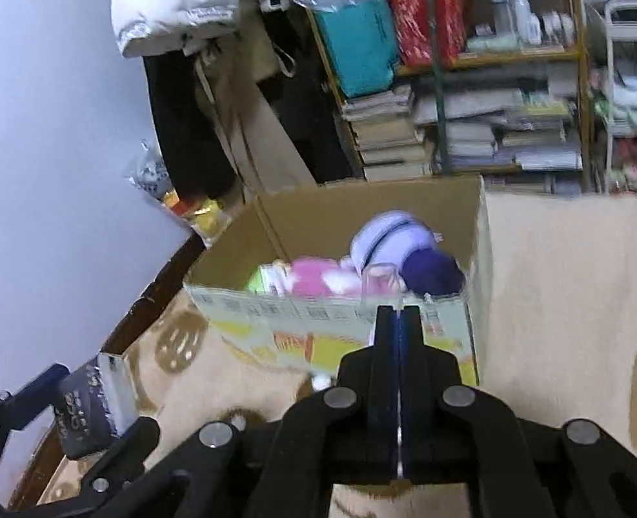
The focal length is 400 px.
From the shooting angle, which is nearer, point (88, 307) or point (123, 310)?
point (88, 307)

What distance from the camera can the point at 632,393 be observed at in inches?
8.80

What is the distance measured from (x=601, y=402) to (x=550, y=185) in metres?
0.928

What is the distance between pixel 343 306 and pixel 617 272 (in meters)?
0.270

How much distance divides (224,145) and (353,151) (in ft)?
1.268

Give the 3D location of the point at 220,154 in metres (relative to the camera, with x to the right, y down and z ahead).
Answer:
(-0.291, -0.293, 1.103)

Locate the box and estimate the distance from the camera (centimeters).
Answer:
(333, 207), 39.5 centimeters

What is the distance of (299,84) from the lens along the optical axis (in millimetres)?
1135

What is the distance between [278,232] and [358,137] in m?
0.749

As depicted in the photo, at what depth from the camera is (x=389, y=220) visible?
0.316 metres

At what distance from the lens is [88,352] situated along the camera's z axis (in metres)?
1.106

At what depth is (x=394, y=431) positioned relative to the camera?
0.077 meters

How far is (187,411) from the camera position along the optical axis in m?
0.390

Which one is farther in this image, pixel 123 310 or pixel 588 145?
pixel 123 310

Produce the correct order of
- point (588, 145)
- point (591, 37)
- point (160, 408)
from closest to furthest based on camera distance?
point (160, 408) < point (591, 37) < point (588, 145)

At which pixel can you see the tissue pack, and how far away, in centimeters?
(91, 401), 16.8 centimeters

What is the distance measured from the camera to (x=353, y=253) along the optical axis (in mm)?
329

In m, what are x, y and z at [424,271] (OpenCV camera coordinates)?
(0.076, 0.010, 0.278)

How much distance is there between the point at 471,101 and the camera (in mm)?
949
